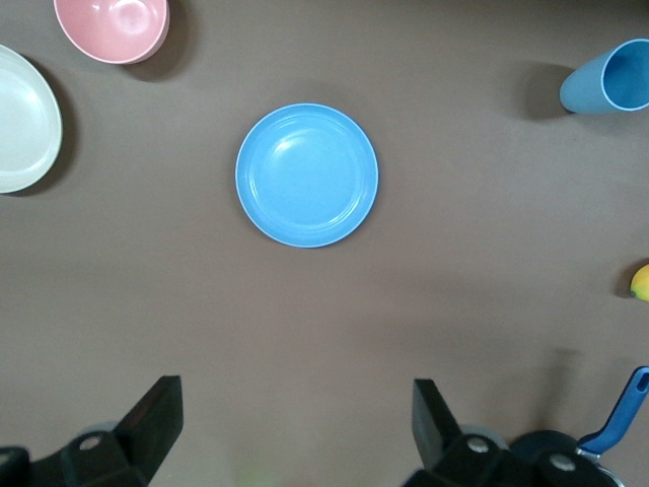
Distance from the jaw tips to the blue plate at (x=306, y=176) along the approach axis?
It's 416mm.
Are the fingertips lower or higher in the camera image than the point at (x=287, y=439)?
In the camera image, the fingertips appear higher than the point at (x=287, y=439).
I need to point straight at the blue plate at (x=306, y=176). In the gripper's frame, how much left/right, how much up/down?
Shift 14mm left and 111mm up.
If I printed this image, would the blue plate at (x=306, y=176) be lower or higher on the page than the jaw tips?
In the image, the blue plate at (x=306, y=176) appears higher than the jaw tips.
